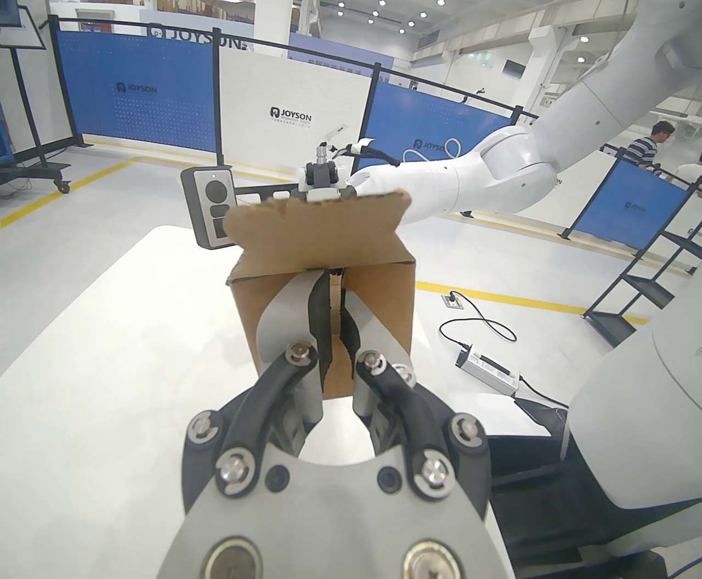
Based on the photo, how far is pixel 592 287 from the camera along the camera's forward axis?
227.9 cm

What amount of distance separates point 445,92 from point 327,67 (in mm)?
1340

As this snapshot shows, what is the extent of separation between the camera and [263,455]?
64 millimetres

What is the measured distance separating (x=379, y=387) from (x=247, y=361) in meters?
0.33

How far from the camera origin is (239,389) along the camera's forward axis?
0.34 m

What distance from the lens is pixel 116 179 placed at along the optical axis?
6.930 ft

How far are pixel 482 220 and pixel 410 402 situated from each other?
143.51 inches

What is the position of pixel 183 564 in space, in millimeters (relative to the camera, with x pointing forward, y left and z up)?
(44, 28, -50)

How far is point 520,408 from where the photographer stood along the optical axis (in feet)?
2.38

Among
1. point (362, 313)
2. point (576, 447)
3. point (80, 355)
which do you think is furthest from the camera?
point (576, 447)

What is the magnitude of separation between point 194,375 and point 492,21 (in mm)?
6352

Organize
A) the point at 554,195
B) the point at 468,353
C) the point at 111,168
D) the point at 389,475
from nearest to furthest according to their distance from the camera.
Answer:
the point at 389,475, the point at 468,353, the point at 111,168, the point at 554,195

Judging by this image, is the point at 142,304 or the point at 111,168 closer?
the point at 142,304

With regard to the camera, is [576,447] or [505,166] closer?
[505,166]

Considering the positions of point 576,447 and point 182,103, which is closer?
point 576,447

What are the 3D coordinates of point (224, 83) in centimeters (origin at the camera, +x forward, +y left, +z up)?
(230.3, 102.4, 194.2)

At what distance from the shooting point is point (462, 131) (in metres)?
2.56

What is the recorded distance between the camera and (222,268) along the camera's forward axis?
51.9 cm

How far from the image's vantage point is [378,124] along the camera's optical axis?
252.5 cm

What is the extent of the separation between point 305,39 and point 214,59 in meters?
1.83

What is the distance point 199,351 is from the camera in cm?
36.9

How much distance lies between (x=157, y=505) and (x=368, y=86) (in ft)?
9.83

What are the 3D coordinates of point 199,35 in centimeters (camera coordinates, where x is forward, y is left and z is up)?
(214.0, 120.7, 229.7)
